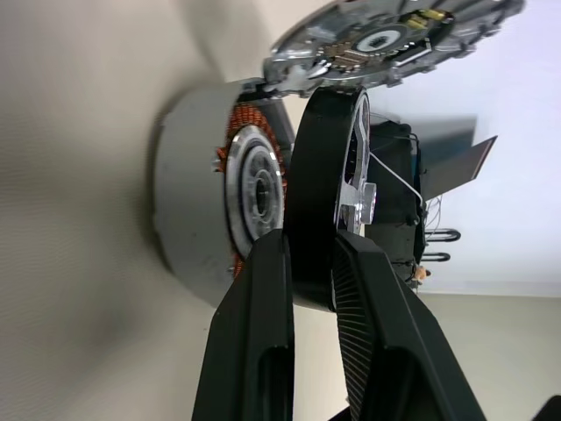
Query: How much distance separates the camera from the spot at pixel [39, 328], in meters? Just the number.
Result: 0.079
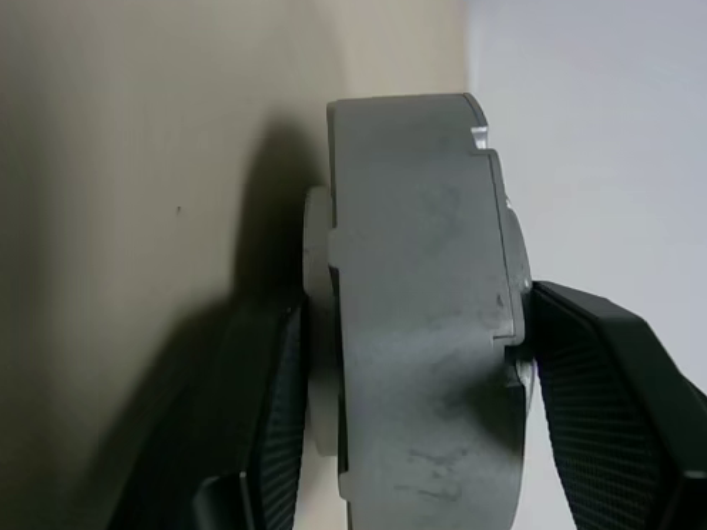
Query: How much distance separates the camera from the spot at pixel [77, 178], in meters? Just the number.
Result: 0.069
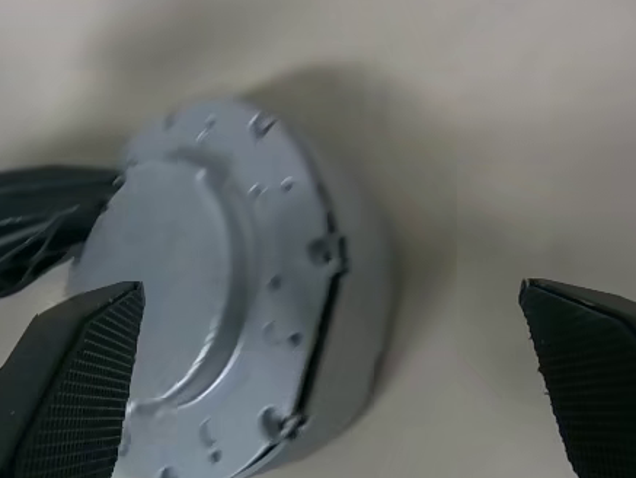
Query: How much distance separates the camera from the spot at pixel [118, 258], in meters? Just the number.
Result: 0.134
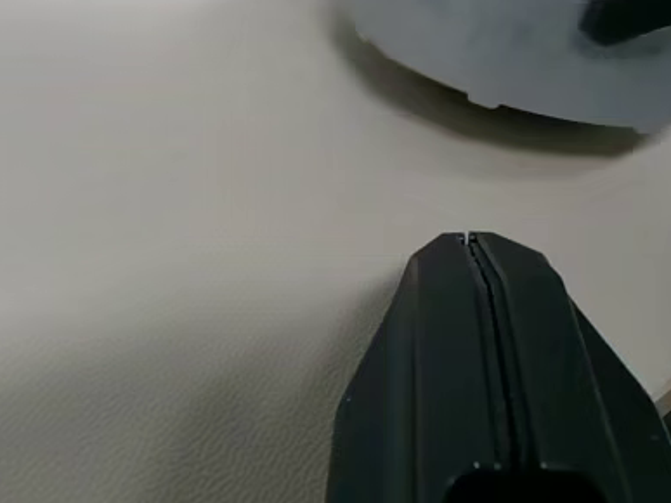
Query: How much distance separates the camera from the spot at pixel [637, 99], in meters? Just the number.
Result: 0.119
